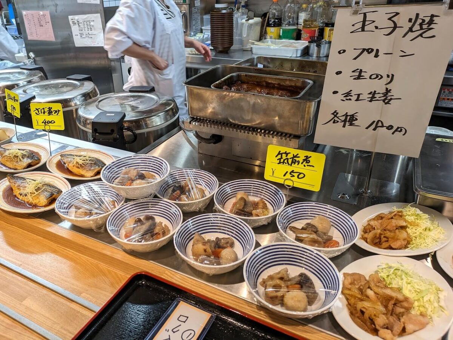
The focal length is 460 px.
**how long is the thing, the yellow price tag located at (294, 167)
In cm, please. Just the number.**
11.1

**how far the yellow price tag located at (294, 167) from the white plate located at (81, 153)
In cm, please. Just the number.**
54.5

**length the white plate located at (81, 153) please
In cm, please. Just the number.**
16.2

